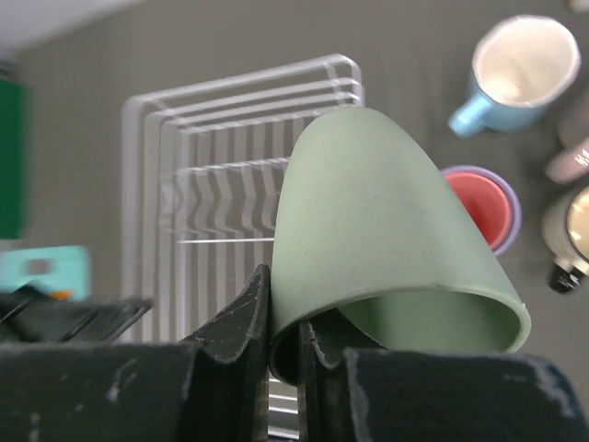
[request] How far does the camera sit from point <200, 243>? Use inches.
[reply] Roughly 21.7 in from the viewpoint.
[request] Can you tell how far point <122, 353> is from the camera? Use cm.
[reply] About 3.4 cm.
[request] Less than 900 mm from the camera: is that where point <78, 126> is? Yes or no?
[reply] Yes
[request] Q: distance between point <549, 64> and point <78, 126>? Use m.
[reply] They're about 0.719 m apart.
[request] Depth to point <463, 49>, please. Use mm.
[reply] 446 mm or so.
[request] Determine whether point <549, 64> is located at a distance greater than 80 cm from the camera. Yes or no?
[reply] No
